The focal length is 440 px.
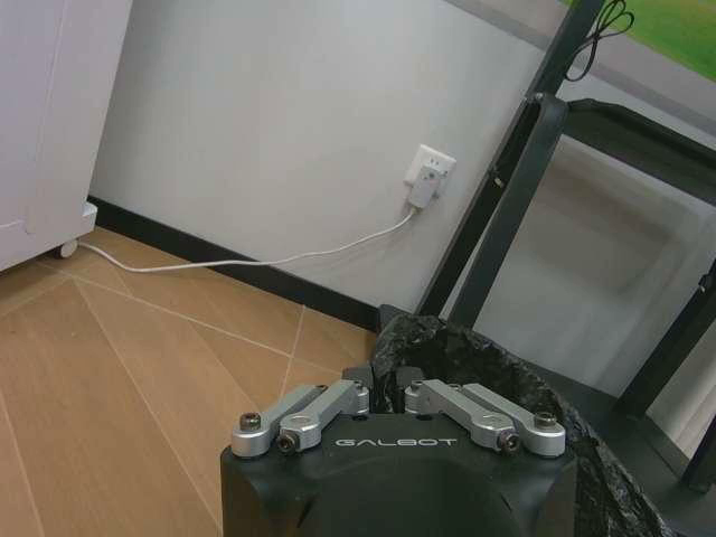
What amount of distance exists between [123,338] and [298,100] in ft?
1.818

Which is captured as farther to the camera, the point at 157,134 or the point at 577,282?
the point at 577,282

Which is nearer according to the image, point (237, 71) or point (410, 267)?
point (237, 71)

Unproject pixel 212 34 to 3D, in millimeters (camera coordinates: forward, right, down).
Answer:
(849, -284, -465)

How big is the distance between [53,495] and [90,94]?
529 mm

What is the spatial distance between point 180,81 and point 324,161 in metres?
0.326

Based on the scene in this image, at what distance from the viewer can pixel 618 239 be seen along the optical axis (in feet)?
3.249

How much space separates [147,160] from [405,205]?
0.557 metres

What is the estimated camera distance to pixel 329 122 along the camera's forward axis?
0.904 meters

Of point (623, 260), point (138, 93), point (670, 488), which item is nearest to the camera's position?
point (670, 488)

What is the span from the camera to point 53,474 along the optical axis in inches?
17.14

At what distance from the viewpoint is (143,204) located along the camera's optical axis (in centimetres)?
95.8

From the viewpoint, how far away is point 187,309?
81.1 centimetres

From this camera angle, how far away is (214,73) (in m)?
0.872

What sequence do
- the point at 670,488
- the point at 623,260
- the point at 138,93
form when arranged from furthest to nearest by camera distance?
the point at 623,260 > the point at 138,93 > the point at 670,488

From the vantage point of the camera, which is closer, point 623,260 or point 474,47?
point 474,47

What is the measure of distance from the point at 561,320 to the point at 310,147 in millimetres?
711

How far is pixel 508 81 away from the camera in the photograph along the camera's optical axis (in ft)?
2.888

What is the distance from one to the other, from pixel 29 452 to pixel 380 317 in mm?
616

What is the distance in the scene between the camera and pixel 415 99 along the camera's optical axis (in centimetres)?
89.0

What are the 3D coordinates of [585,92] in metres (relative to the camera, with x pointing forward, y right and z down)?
(0.887, 0.461, -0.368)

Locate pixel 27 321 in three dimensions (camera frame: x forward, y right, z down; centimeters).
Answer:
(61.1, -46.2, 6.7)

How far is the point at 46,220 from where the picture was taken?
25.67 inches
